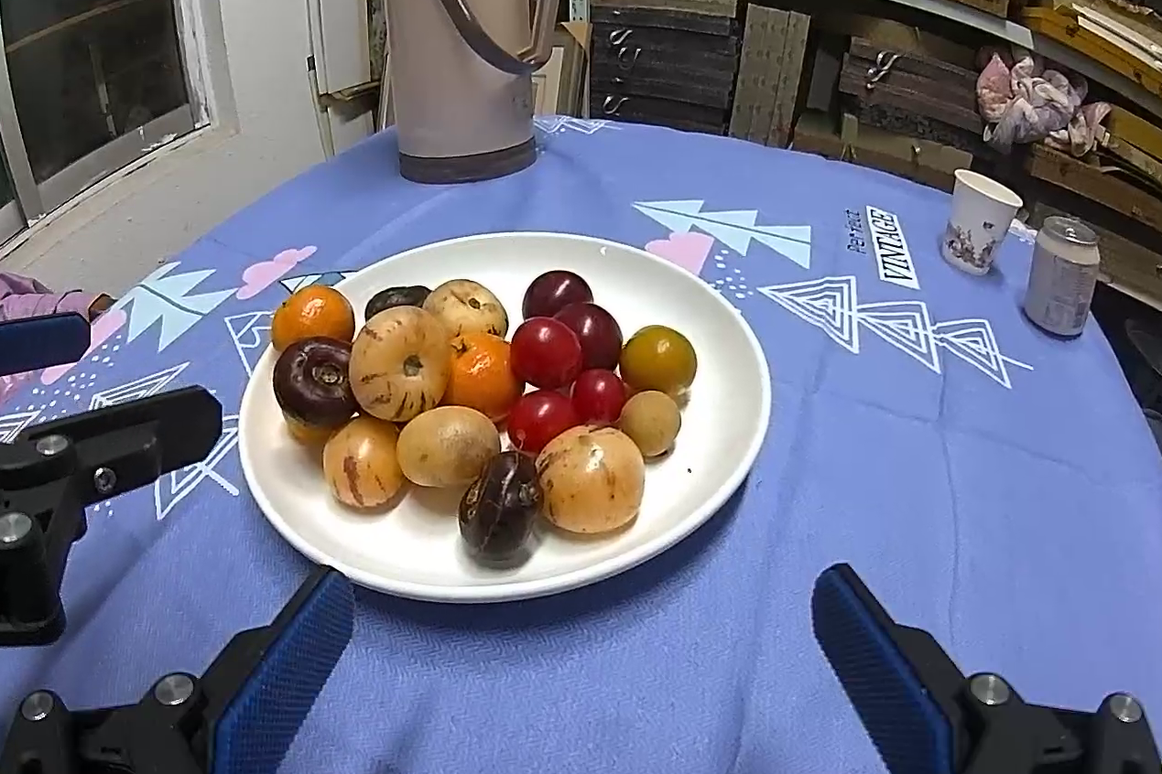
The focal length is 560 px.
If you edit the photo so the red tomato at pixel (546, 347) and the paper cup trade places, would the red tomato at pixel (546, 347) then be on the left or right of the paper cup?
Right.
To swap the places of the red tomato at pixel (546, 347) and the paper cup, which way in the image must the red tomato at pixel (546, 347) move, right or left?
Right.
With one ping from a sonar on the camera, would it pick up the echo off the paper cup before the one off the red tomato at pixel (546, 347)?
No.
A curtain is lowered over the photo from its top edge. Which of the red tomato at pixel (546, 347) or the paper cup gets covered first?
The paper cup.
